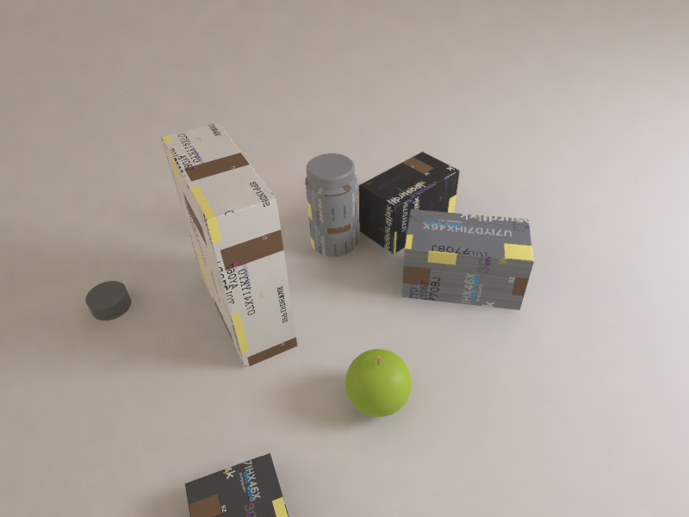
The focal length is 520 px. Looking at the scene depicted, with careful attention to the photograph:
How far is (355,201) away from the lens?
0.617m

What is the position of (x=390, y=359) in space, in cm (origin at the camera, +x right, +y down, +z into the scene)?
(4.1, 9.1, 47.2)

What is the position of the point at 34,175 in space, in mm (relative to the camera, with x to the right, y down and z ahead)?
(-487, -130, 822)

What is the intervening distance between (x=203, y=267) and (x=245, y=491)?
0.246 m

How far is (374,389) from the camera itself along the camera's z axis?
0.457 meters

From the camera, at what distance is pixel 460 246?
55.5 cm

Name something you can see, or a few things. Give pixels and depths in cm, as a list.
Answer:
- box [234,239]: 43.2 cm
- cap [108,300]: 58.7 cm
- jar [332,204]: 59.8 cm

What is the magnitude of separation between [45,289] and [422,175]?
480 millimetres

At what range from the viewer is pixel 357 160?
2.708 ft

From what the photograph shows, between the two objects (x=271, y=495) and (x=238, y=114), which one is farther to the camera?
(x=238, y=114)

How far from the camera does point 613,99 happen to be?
0.953 metres

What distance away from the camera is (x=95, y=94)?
103.6cm

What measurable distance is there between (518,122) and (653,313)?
1.441 feet

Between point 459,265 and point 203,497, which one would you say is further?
point 459,265

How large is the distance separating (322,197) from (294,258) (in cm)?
10.2

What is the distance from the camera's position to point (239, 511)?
40.6 cm

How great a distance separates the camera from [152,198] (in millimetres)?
766

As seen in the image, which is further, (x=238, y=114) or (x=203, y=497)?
(x=238, y=114)
